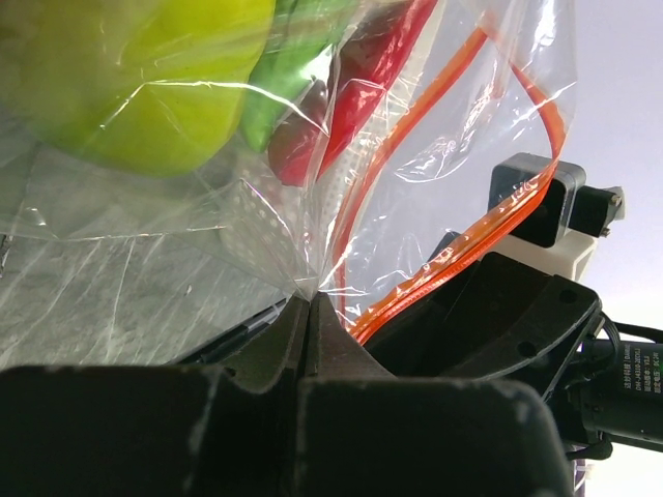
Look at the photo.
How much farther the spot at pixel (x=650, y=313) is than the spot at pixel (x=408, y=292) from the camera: 51.2 centimeters.
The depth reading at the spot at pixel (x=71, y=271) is 20.8 centimeters.
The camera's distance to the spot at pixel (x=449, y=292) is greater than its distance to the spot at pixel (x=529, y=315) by 2.7 centimeters.
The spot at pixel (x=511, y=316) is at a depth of 20.0 centimeters.
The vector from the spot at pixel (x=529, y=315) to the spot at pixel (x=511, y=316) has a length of 1.8 centimeters.
